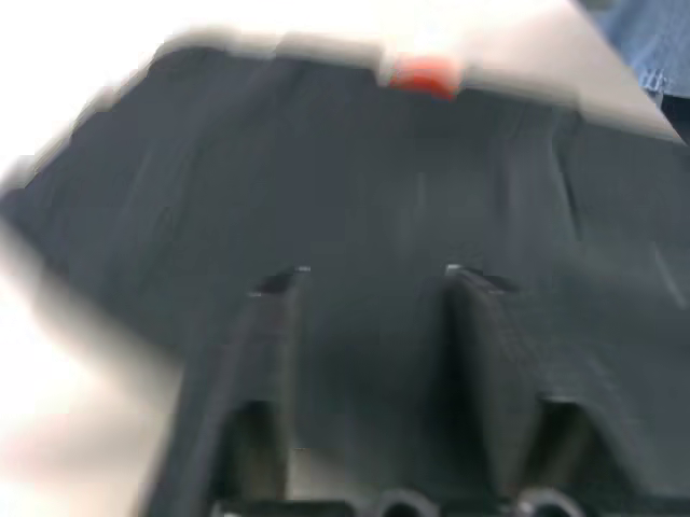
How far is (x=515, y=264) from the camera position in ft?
0.366

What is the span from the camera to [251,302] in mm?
72

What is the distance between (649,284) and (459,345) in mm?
57

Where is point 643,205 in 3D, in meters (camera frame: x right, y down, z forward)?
(0.089, -0.016, 0.126)

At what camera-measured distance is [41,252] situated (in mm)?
118

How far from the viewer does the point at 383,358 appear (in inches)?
3.38

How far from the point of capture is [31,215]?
0.126 m

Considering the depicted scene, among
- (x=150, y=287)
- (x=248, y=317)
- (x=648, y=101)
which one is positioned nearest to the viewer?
(x=248, y=317)

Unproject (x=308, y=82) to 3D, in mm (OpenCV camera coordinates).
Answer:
(-13, -65, 156)

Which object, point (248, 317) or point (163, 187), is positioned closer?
point (248, 317)

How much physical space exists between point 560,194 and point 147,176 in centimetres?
12.5

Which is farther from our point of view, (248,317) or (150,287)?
(150,287)

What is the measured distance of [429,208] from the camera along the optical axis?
4.78 inches

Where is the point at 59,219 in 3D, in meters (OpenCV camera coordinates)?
(-0.083, -0.012, 0.123)

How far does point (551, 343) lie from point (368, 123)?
10.3 cm

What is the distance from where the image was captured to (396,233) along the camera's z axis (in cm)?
11.2

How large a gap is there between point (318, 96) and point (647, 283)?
4.57 inches

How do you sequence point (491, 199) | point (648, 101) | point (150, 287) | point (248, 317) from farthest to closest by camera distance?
1. point (648, 101)
2. point (491, 199)
3. point (150, 287)
4. point (248, 317)

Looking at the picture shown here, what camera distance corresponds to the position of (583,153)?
141mm

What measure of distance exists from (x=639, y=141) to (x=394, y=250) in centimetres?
10.2

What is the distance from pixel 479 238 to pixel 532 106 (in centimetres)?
7.2

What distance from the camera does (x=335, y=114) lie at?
0.146 m
